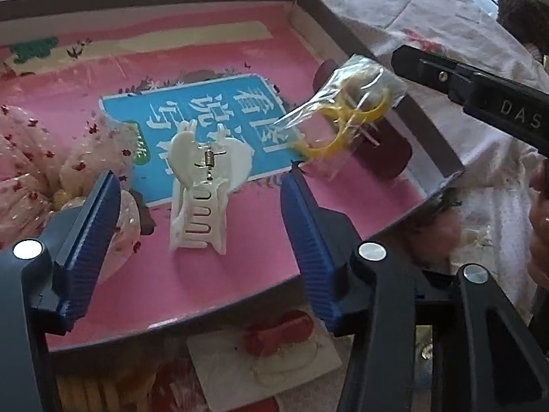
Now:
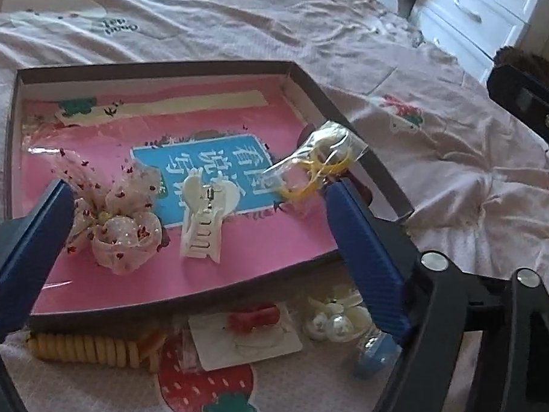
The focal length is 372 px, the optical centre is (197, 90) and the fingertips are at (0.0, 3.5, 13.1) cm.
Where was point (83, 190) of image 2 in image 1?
[32, 162]
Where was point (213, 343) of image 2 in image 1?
[222, 372]
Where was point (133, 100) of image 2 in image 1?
[104, 37]
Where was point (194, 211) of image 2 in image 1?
[187, 185]
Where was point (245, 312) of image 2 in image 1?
[266, 327]
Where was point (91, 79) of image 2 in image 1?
[48, 13]
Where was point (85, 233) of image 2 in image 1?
[33, 225]
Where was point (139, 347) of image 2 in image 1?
[118, 389]
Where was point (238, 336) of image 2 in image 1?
[256, 360]
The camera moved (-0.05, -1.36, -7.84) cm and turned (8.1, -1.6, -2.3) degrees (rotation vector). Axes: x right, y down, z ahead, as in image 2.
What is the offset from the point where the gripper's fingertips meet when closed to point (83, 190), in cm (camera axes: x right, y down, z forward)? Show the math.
Match in image 1: (32, 162)
Lens distortion: too large to triangulate
Estimated depth ≈ 23.9 cm
Right of the camera ≈ -7.8 cm
Down from the camera ≈ 6.9 cm
Offset = (right, down, depth) - fingertips = (-7.8, 6.9, 23.9) - (0.0, 3.5, 13.1) = (-7.8, 3.4, 10.8) cm
Between the fingers? no
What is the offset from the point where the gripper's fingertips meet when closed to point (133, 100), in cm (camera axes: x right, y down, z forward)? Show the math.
Match in image 1: (104, 37)
Lens distortion: too large to triangulate
Estimated depth ≈ 36.2 cm
Right of the camera = (x - centre x) × depth / focal length = (133 - 197) × 36.2 / 372 = -6.2 cm
Down from the camera = (y - centre y) × depth / focal length = (100 - 90) × 36.2 / 372 = 1.0 cm
Offset = (right, down, depth) - fingertips = (-6.2, 1.0, 36.2) - (0.0, 3.5, 13.1) = (-6.2, -2.5, 23.1) cm
Between the fingers? no
